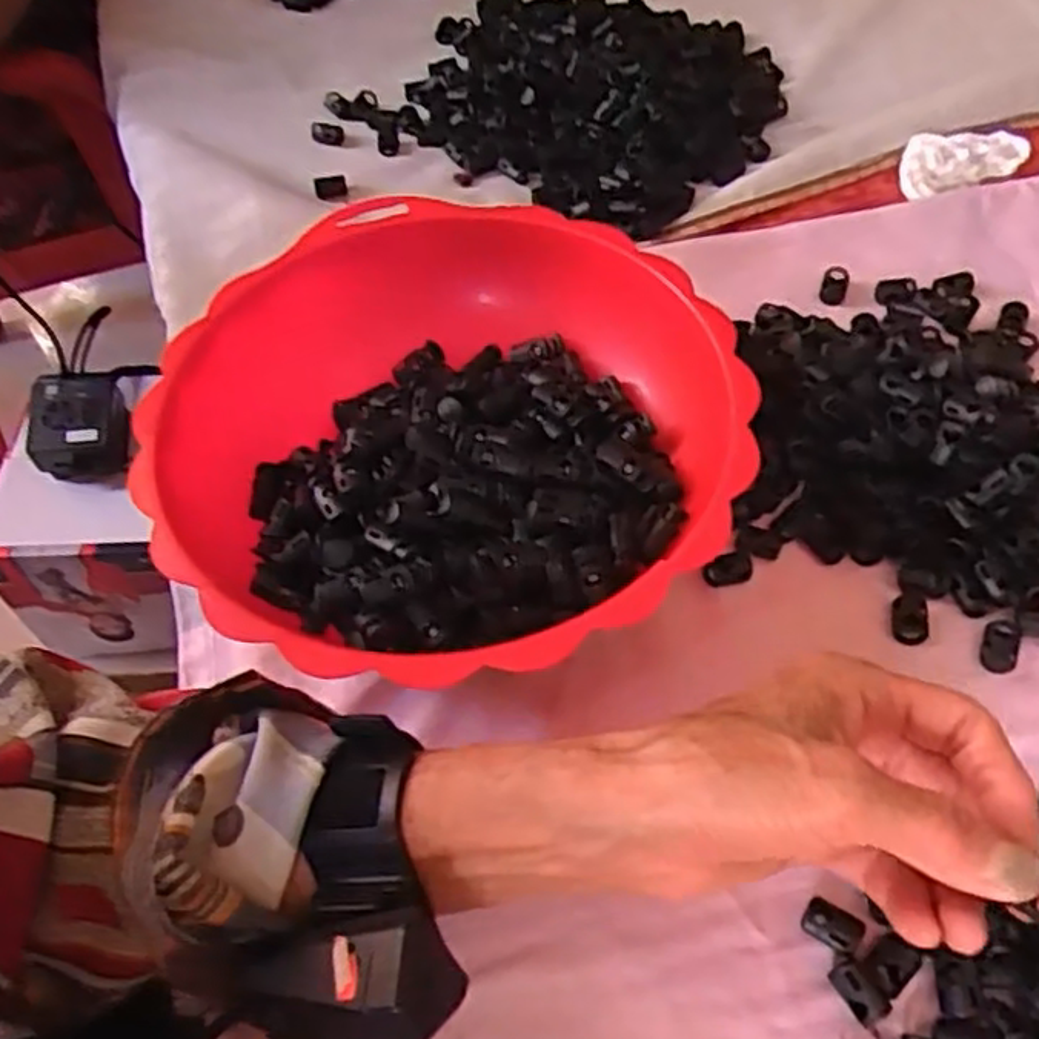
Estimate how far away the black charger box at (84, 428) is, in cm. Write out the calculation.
Endpoints: (78, 373), (78, 483)
Real size ≈ 10.2 cm
Size in the image = 483 − 373 = 110 px
Focal length ≈ 960 px
Distance from the camera = focal length × real size ÷ size in the image = 960 × 10.2 ÷ 110 = 89.0 cm
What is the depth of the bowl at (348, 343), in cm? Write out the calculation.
Endpoints: (130, 466), (760, 462)
Real size ≈ 27.6 cm
Size in the image = √((760 − 130)² + (466 − 462)²) = 630 px
Distance from the camera = focal length × real size ÷ size in the image = 960 × 27.6 ÷ 630 = 42.1 cm
